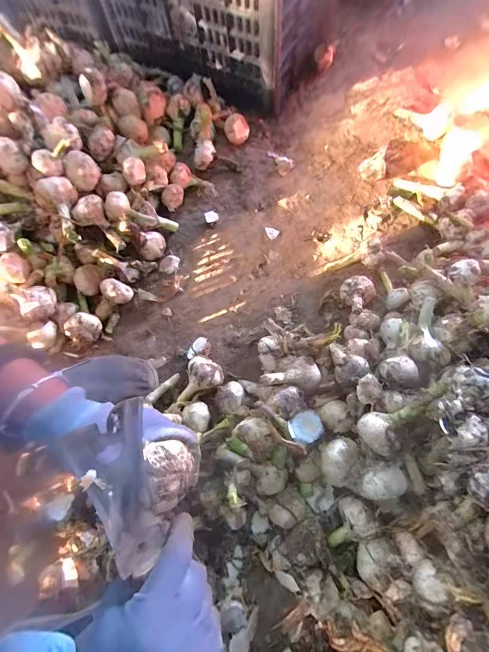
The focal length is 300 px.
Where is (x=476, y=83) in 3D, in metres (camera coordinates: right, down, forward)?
(0.526, -0.549, 0.687)

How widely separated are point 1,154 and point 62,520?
1.816ft

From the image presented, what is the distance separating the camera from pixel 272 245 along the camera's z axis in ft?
1.92

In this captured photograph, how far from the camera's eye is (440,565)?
1.070ft

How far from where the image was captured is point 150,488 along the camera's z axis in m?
0.23

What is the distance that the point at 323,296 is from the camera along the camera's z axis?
1.753ft

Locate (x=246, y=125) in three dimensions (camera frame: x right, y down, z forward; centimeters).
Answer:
(0.3, -43.9, 66.4)

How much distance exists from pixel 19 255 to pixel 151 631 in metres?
0.53

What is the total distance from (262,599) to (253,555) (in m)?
0.05

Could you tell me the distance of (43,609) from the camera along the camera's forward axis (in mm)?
410

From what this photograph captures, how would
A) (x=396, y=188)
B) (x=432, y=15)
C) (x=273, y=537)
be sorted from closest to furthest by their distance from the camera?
(x=273, y=537) < (x=396, y=188) < (x=432, y=15)

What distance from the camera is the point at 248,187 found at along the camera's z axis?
25.02 inches

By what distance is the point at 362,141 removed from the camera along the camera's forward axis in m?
0.64

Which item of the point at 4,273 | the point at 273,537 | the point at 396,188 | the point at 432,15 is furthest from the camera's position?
the point at 432,15

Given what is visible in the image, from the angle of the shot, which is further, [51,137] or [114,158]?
[114,158]

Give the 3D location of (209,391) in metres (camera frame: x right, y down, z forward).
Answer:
(-0.054, 0.102, 0.474)

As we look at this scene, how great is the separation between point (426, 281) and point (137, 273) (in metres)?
0.48

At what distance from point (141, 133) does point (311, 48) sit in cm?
43.3

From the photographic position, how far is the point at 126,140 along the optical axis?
1.802ft

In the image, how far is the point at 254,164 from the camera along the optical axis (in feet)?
2.14

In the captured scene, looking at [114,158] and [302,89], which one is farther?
[302,89]

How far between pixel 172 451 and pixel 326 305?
0.38 meters

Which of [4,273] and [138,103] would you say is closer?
[4,273]
